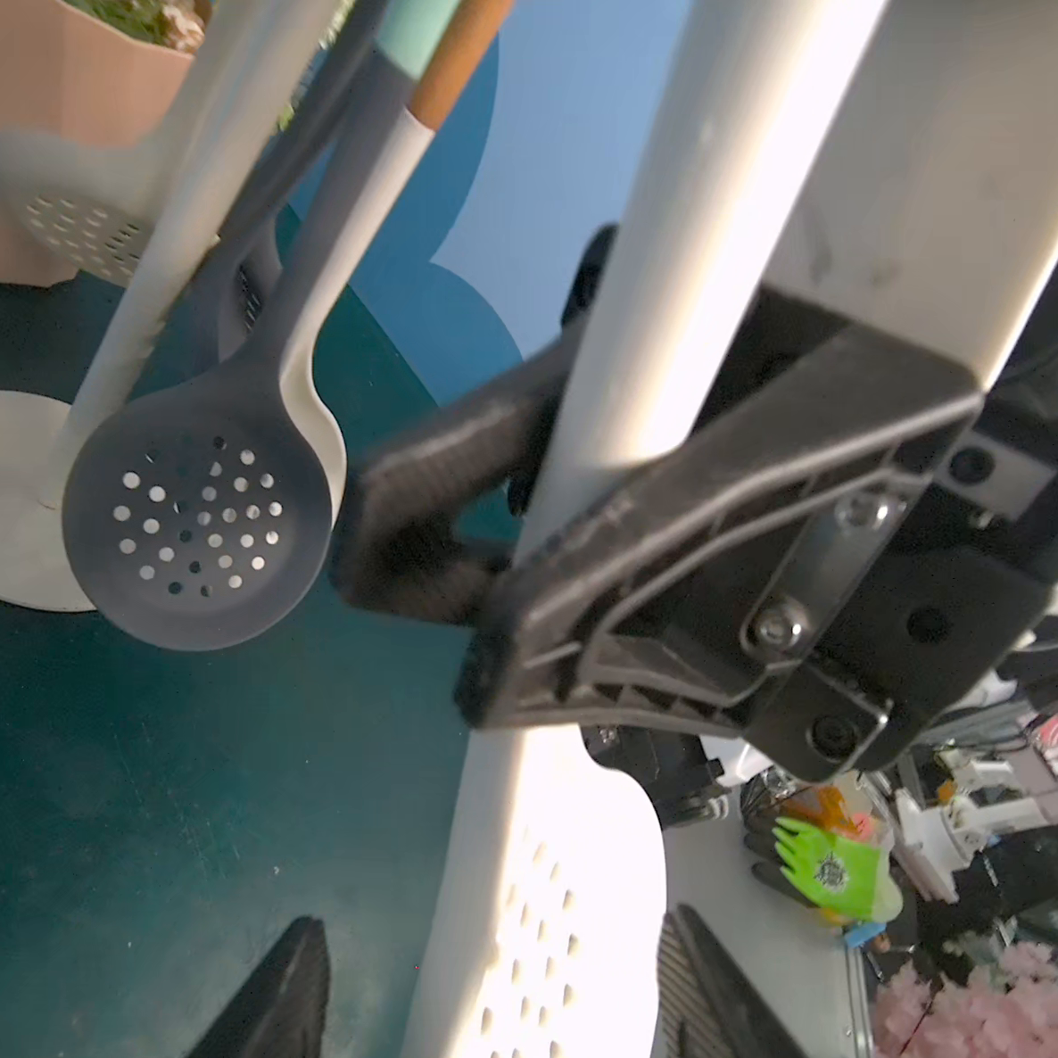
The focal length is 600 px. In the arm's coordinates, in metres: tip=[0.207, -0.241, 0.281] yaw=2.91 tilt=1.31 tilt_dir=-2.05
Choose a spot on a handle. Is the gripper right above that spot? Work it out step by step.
Handle: at (472, 46)
Spot straight below the gripper: (484, 923)
Offset right in the image: about -0.055 m
Offset up in the image: about 0.194 m
Image right, in the arm's axes = (cos(yaw), sin(yaw)) = (cos(2.91), sin(2.91)) = (-0.973, 0.230)
Image up, in the arm's axes = (-sin(yaw), cos(yaw)) = (-0.230, -0.973)
Move = offset right * image right + offset up * image up = -0.055 * (-0.973, 0.230) + 0.194 * (-0.230, -0.973) = (0.009, -0.201) m
New position = tip + move = (0.207, -0.241) + (0.009, -0.201) = (0.216, -0.442) m
Length of the move = sqrt(0.009^2 + (-0.201)^2) = 0.201 m
Lined up (within 0.02 m)? 0.201 >= 0.02, so no
